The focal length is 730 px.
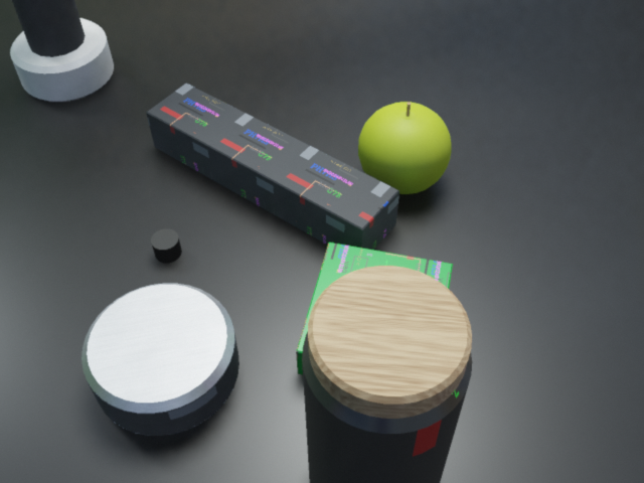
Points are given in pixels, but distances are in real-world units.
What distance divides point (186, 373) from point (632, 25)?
1.686 feet

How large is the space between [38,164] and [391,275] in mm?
359

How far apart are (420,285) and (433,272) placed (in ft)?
0.524

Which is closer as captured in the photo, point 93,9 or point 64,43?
point 64,43

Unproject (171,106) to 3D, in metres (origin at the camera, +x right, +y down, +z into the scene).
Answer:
(-0.110, -0.099, 0.535)

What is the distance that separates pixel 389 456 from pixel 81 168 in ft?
1.180

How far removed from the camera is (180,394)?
38.4 centimetres

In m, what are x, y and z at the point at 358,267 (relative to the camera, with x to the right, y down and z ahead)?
(0.023, 0.016, 0.448)

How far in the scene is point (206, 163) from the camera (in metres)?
0.524

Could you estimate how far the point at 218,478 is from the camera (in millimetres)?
391

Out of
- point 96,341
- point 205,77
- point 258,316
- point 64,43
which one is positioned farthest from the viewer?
point 205,77

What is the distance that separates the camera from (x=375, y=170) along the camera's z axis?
494 mm

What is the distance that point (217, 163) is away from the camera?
51.5cm

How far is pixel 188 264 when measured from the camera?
485 mm

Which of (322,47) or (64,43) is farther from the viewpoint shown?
(322,47)

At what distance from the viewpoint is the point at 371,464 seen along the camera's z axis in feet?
0.959

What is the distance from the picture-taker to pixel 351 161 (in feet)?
1.793

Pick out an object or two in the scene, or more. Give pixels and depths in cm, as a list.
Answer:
- jar (384, 377): 26.2 cm
- cap (166, 246): 47.6 cm
- box (274, 169): 49.1 cm
- can (161, 358): 39.8 cm
